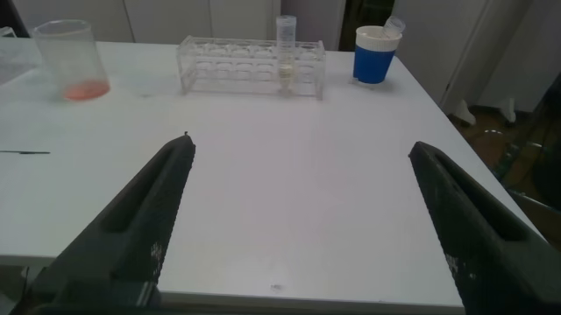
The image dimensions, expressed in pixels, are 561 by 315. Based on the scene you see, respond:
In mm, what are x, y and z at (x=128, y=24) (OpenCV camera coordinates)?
(-722, -654, 1356)

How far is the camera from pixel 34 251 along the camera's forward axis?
0.25m

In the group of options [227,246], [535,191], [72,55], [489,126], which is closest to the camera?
[227,246]

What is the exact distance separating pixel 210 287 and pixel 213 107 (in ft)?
0.97

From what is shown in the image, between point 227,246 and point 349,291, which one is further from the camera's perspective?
point 227,246

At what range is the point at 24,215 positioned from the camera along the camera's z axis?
27.9 cm

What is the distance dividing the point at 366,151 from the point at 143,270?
1.110 feet

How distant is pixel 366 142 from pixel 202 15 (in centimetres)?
120.5

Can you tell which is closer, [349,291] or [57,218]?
[349,291]

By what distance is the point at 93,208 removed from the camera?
11.36 inches

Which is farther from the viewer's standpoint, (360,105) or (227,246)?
(360,105)

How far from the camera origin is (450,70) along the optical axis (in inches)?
57.87

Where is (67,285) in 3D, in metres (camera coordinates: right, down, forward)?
(-0.046, 0.027, 0.061)

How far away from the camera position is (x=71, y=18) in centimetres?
124.8

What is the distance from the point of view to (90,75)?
446 mm

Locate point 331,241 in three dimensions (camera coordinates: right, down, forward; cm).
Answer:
(5.0, 7.6, 26.7)

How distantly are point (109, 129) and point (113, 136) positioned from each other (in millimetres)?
22

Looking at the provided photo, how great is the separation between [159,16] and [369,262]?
145.5cm

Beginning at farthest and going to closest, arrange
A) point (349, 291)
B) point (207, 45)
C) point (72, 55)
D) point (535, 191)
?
1. point (535, 191)
2. point (207, 45)
3. point (72, 55)
4. point (349, 291)

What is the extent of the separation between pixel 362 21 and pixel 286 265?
101.15 inches

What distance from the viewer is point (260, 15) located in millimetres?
1062

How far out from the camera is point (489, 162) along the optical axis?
55.23 inches

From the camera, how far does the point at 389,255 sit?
25.8 centimetres
